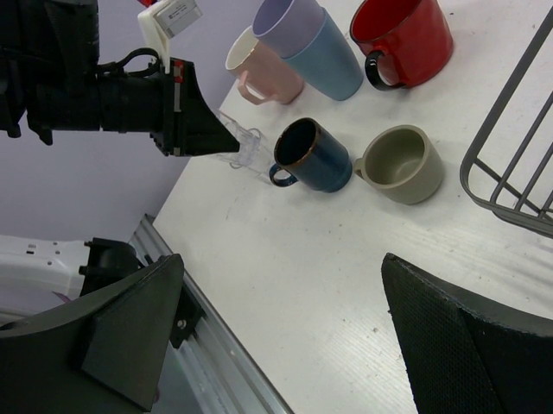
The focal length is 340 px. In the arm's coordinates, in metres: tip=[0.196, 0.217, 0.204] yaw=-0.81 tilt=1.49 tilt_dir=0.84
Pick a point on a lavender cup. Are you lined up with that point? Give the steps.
Lavender cup: pixel (289, 21)
Spot straight below the gripper: (447, 334)
Error right in the picture ≈ -0.032 m
Error up in the picture ≈ 0.308 m
Picture right, in the arm's axes = (cos(yaw), sin(yaw)) = (cos(-0.81), sin(-0.81)) = (0.689, -0.724)
Picture up, in the arm's axes = (-sin(yaw), cos(yaw)) = (0.724, 0.689)
Move = error right * picture right + error up * picture up = -0.032 * (0.689, -0.724) + 0.308 * (0.724, 0.689) = (0.201, 0.235) m
New position = tip + move = (0.196, 0.217) + (0.201, 0.235) = (0.397, 0.452) m
Distance to move = sqrt(0.201^2 + 0.235^2) = 0.309 m
Lined up (within 0.02 m)? 0.309 >= 0.02, so no
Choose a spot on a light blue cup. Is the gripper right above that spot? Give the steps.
Light blue cup: pixel (333, 56)
Spot straight below the gripper: (447, 334)
Error right in the picture ≈ -0.026 m
Error up in the picture ≈ 0.318 m
Picture right, in the arm's axes = (cos(yaw), sin(yaw)) = (cos(-0.81), sin(-0.81)) = (0.689, -0.724)
Picture up, in the arm's axes = (-sin(yaw), cos(yaw)) = (0.724, 0.689)
Move = error right * picture right + error up * picture up = -0.026 * (0.689, -0.724) + 0.318 * (0.724, 0.689) = (0.212, 0.238) m
New position = tip + move = (0.196, 0.217) + (0.212, 0.238) = (0.408, 0.455) m
Distance to move = sqrt(0.212^2 + 0.238^2) = 0.319 m
Lined up (within 0.02 m)? 0.319 >= 0.02, so no
